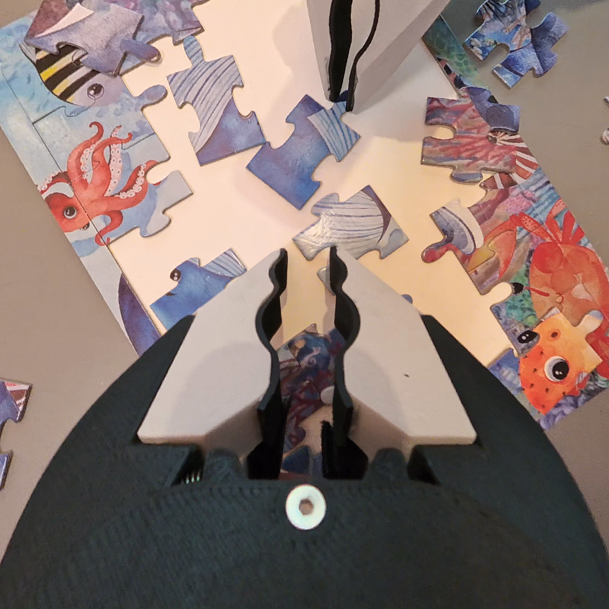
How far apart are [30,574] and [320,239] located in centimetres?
13.4

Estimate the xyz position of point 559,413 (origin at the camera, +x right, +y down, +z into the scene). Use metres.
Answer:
(0.124, 0.051, 0.157)

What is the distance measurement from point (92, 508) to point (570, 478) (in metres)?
0.082

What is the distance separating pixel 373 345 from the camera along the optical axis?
3.31 inches

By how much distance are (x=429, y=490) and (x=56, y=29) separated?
236mm

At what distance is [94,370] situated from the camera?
15.0 cm

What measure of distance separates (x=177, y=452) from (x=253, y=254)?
0.104 m

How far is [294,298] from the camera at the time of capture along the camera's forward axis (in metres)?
0.153

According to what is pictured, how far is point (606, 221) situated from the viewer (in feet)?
0.518

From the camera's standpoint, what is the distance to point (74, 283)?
5.90 inches

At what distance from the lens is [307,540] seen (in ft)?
0.158

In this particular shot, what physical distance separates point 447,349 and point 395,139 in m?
0.119

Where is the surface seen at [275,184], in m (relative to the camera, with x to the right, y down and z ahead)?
(-0.014, -0.060, 0.152)

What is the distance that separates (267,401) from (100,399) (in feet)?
0.121

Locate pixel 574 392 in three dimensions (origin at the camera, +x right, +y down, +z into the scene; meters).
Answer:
(0.132, 0.042, 0.158)

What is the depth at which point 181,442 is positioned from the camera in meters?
0.065

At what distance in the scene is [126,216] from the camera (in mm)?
150

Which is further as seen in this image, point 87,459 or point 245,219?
point 245,219

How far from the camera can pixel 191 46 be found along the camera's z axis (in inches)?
5.94

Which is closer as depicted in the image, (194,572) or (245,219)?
(194,572)
